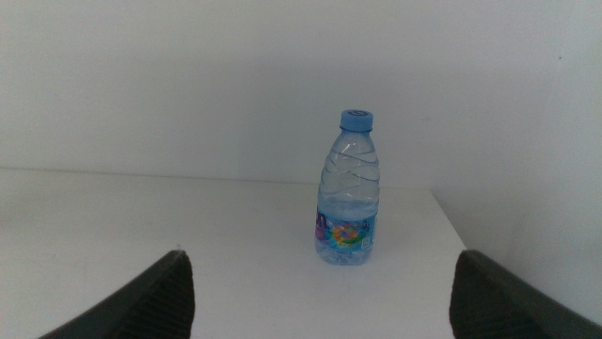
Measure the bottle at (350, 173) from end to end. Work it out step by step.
Physical size: about 16.5 cm
Edge pixels: (343, 263), (355, 110)
Size in the image = sqrt((355 - 343)^2 + (263 - 110)^2) = 153 px
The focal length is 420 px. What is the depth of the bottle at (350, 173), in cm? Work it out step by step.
Depth = focal length * physical size / size in the image = 420 * 16.5 / 153 = 45.3 cm
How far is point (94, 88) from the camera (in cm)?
60.3
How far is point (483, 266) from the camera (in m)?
0.104
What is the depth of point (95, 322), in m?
0.079
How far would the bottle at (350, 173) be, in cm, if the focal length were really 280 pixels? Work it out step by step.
Depth = focal length * physical size / size in the image = 280 * 16.5 / 153 = 30.2 cm
